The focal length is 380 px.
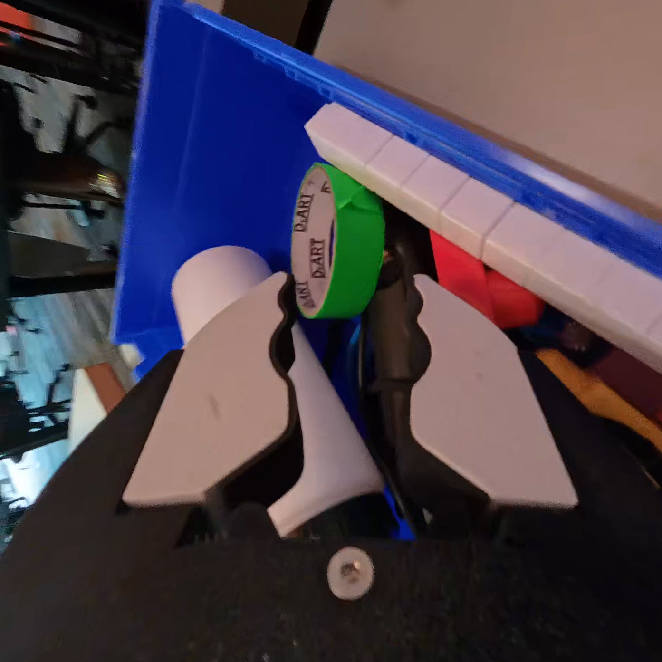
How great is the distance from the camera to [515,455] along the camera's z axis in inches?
2.66

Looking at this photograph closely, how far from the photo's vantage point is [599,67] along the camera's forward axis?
0.478 feet

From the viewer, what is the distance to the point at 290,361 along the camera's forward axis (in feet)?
0.359

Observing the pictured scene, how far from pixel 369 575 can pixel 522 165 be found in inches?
3.41

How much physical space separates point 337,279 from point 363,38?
15.1cm

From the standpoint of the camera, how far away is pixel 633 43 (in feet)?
0.450

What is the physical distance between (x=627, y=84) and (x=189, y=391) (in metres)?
0.194

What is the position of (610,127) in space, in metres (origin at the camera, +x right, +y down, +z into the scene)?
(0.116, -0.085, 0.147)

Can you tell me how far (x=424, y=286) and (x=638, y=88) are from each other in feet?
0.416

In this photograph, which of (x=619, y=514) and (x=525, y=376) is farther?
(x=525, y=376)

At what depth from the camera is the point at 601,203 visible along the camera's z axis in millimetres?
76

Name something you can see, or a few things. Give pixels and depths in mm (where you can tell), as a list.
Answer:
- black cable (396, 338)
- long white segmented bar (490, 229): 137 mm
- beige table (589, 2): 143 mm
- green tape roll (341, 244): 176 mm
- white tube (218, 283): 240 mm
- blue bin (203, 150): 225 mm

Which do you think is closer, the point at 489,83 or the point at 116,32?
the point at 489,83

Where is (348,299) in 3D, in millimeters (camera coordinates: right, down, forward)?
(9, -17, 194)

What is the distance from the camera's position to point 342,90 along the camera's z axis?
0.114 metres

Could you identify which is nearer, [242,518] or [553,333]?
[242,518]

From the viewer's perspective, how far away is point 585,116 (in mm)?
152

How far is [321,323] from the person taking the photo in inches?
10.74
